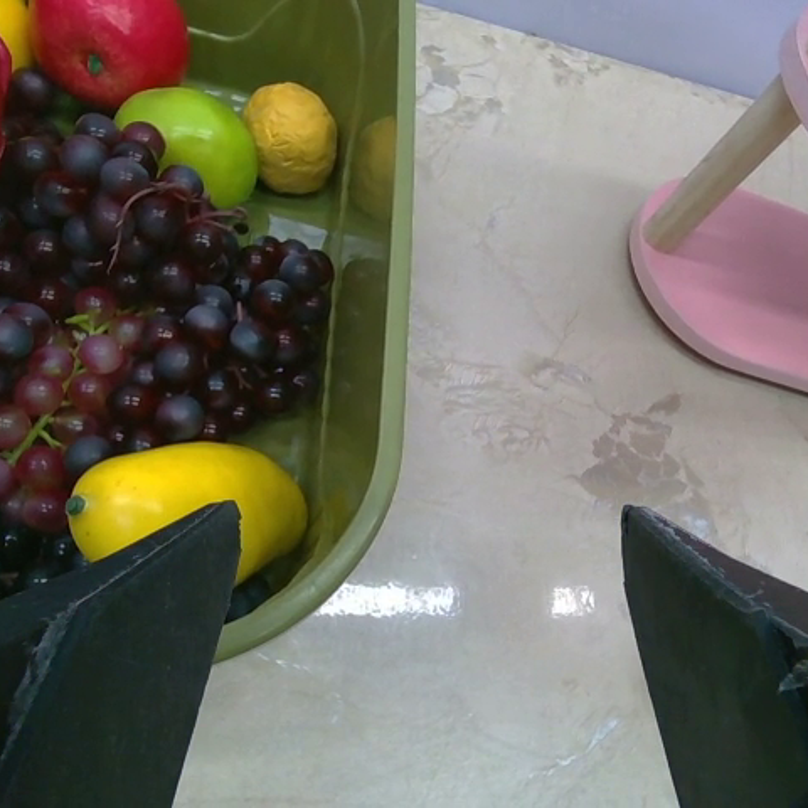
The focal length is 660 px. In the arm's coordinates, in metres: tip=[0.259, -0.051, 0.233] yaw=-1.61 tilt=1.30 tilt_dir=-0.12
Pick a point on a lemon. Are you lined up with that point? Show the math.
Lemon: pixel (290, 122)
Where the gripper would land if it went straight down: (315, 634)
Error right in the picture ~ -0.050 m
Error up in the picture ~ 0.267 m
Picture right, in the arm's axes = (cos(yaw), sin(yaw)) = (cos(-1.61), sin(-1.61)) = (-0.039, -0.999)
Picture up, in the arm's axes = (-sin(yaw), cos(yaw)) = (0.999, -0.039)
Move = error right * picture right + error up * picture up = -0.050 * (-0.039, -0.999) + 0.267 * (0.999, -0.039) = (0.269, 0.040) m
Goal = tip + move = (0.259, -0.051) + (0.269, 0.040) = (0.528, -0.011) m
Length of the move = sqrt(0.269**2 + 0.040**2) = 0.272 m
Lined up (within 0.02 m)? 0.272 >= 0.02, so no
